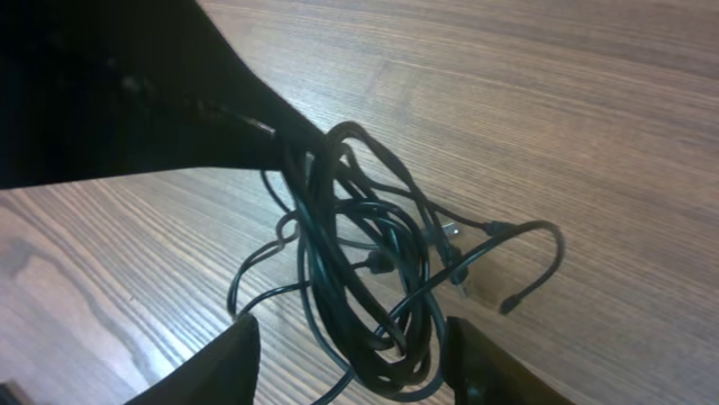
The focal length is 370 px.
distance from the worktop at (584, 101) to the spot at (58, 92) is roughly 0.315 metres
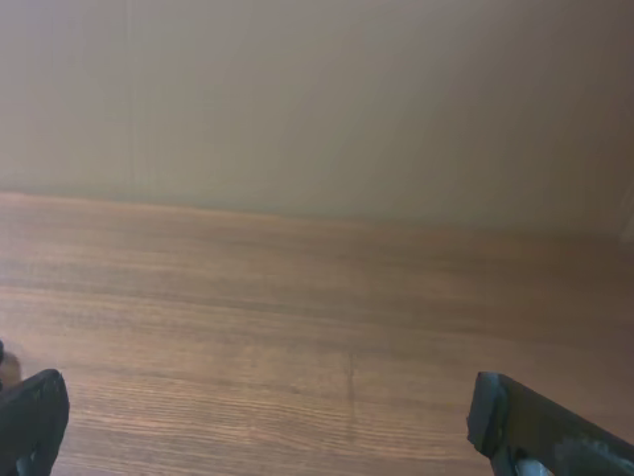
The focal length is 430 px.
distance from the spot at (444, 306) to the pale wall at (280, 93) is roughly 0.334 metres
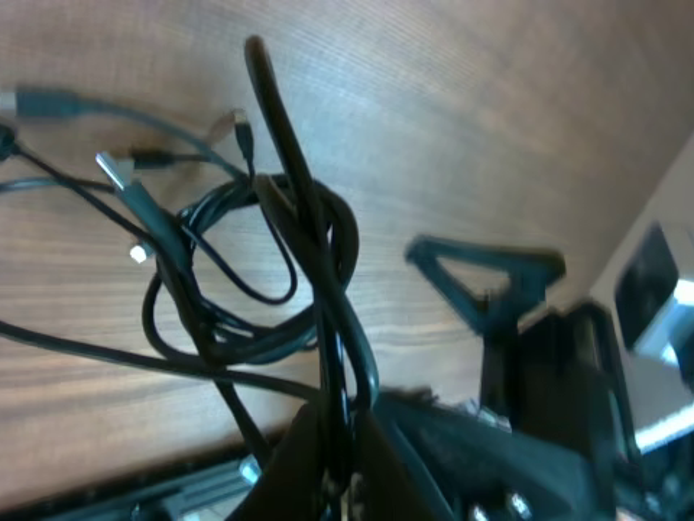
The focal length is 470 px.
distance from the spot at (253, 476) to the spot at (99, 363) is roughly 0.204 metres
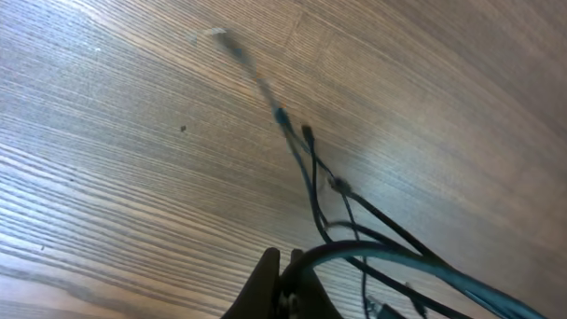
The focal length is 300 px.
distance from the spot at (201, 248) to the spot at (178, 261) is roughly 0.028 metres
